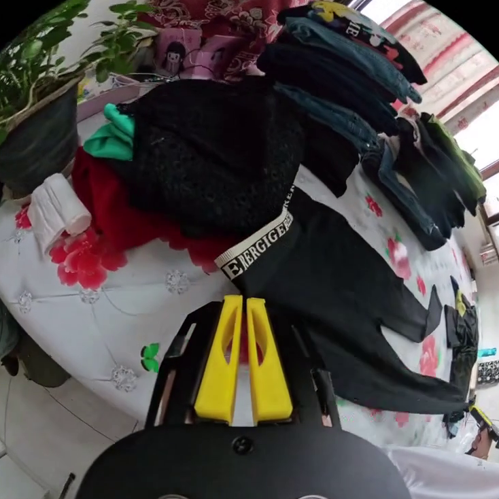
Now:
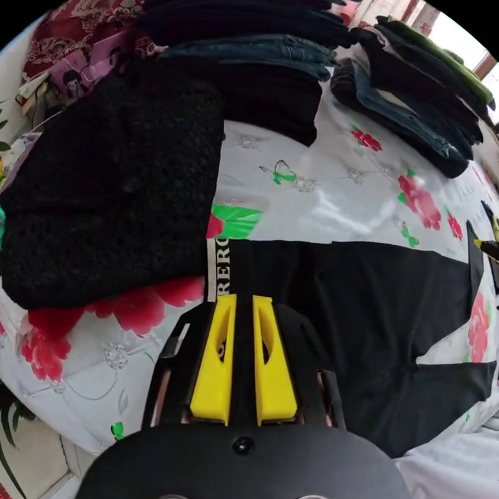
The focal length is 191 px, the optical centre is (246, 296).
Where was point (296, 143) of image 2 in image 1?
[329, 191]
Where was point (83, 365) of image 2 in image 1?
[134, 281]
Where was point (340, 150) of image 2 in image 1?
[354, 207]
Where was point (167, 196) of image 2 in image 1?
[272, 190]
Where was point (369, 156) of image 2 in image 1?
[372, 217]
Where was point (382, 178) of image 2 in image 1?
[376, 235]
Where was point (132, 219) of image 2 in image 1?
[252, 191]
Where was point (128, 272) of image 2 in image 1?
[238, 220]
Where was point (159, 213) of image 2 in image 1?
[265, 197]
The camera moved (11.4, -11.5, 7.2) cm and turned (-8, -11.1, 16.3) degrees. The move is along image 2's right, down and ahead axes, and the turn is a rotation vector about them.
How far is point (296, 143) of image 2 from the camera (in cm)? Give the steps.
Same point in image 1: (329, 191)
Lens distortion: too large to triangulate
Estimated depth: about 28.3 cm
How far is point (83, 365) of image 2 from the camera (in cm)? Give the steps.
Same point in image 1: (134, 281)
Lens distortion: too large to triangulate
Estimated depth: about 19.8 cm
